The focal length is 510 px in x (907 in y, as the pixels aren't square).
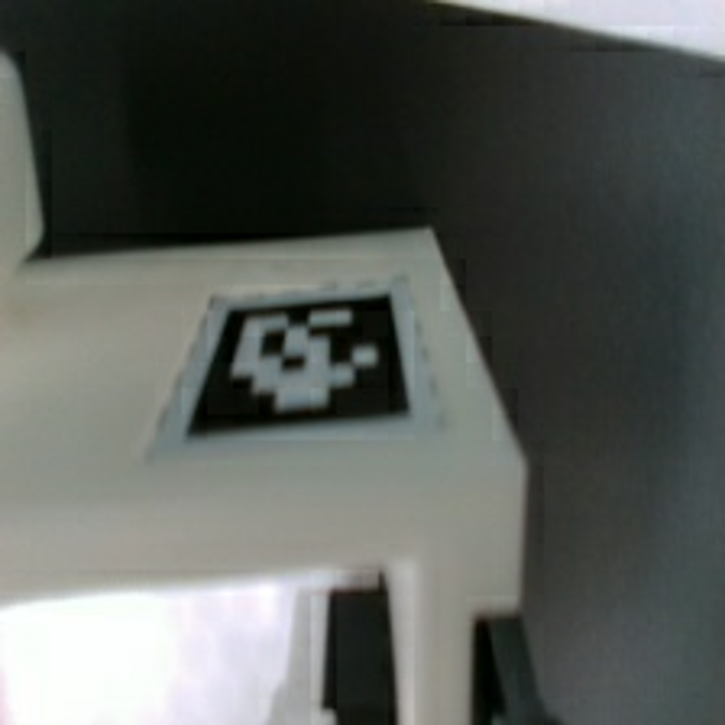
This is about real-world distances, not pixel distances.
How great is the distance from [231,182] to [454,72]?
3.5 cm

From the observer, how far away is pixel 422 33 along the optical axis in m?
0.075

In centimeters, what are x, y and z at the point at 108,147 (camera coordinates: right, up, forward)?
(-3.8, 1.7, 7.6)

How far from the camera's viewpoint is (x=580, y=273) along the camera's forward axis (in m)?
0.083

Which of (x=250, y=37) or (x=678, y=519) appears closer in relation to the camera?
(x=250, y=37)

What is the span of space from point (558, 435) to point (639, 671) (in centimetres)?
3.6

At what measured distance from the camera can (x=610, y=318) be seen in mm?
85

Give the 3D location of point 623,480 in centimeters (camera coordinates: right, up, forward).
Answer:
(4.6, -1.2, 9.2)

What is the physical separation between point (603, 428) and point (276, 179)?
0.060 m

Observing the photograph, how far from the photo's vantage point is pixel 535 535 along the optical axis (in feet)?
0.305

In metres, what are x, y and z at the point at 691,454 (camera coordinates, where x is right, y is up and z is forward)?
(0.058, -0.010, 0.092)

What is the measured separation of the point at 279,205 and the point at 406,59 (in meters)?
0.023

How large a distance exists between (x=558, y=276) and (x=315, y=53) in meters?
0.043

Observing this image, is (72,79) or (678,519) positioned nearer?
(72,79)

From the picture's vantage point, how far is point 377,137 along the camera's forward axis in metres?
0.077

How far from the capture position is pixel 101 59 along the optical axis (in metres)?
0.073

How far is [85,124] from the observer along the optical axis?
0.075m

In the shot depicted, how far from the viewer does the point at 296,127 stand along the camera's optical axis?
7.7 centimetres

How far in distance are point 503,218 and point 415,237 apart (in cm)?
1.4

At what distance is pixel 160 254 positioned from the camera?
7.9 centimetres
